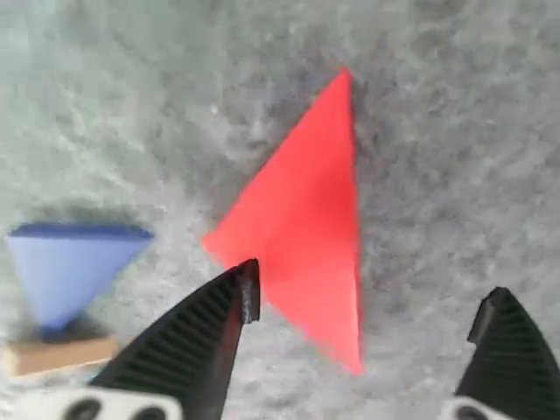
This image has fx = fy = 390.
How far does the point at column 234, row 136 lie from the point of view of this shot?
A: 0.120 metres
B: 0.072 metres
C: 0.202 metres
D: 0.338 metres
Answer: A
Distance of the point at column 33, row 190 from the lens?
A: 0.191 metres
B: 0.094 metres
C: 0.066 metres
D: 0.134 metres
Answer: D
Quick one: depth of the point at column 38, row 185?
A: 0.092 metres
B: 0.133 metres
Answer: B
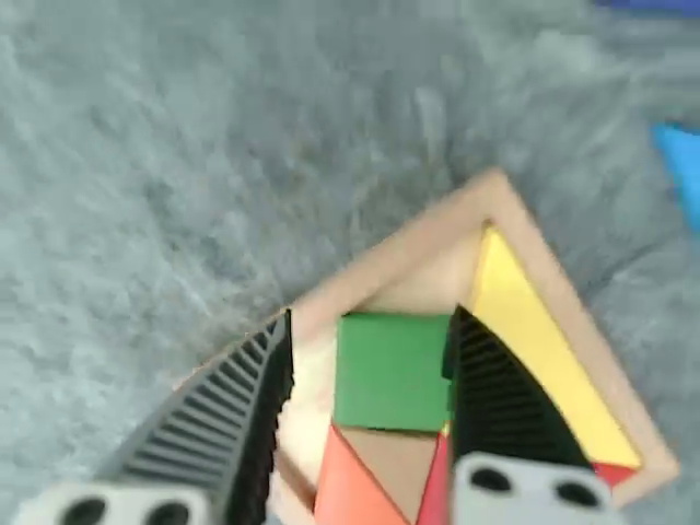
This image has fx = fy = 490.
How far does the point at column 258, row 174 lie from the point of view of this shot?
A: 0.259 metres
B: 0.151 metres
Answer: B
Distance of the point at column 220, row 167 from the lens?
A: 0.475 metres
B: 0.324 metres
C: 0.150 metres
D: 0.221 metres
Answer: C
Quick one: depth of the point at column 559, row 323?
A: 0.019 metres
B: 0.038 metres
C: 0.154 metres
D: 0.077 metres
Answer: C
